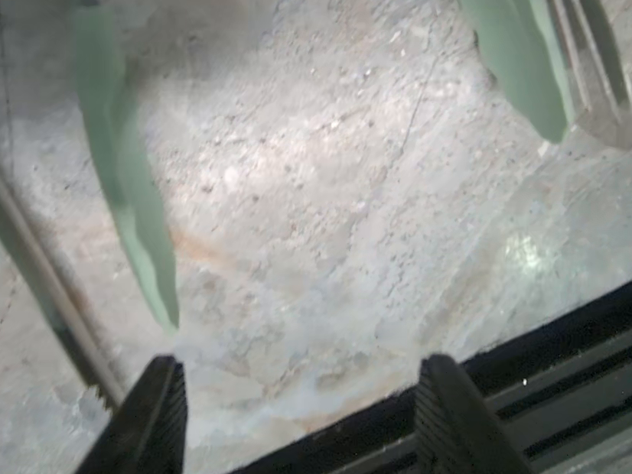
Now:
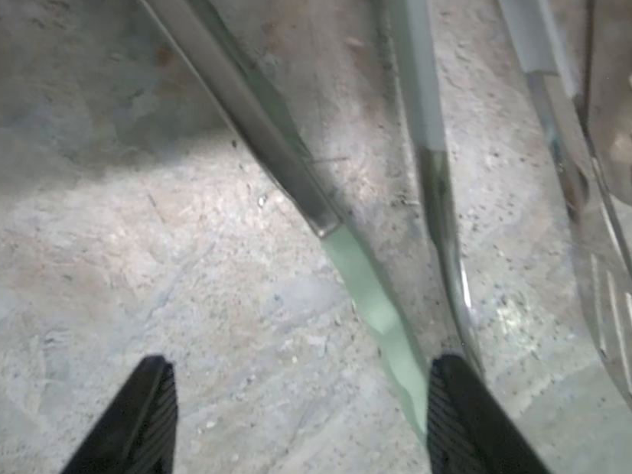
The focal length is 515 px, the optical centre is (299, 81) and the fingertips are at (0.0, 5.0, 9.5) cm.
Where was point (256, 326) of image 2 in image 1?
[368, 17]
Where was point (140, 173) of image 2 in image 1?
out of view
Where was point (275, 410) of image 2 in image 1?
[389, 107]
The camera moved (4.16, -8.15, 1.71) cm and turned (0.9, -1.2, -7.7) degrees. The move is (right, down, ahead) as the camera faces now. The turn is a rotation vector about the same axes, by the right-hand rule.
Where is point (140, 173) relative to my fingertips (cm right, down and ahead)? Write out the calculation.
In image 1: out of view, so can't triangulate
Depth: about 13.4 cm
Right of the camera: about -4.1 cm
Down from the camera: about 2.2 cm
Offset = (right, down, depth) - fingertips = (-4.1, 2.2, 13.4) - (0.0, 5.0, 9.5) = (-4.1, -2.8, 3.9) cm
Between the fingers? no
